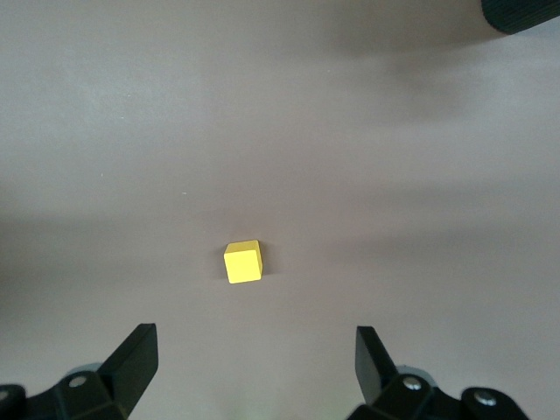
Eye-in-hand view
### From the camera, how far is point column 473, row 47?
about 47.9 centimeters

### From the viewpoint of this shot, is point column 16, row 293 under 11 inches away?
no

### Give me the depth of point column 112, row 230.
about 55.1 centimeters

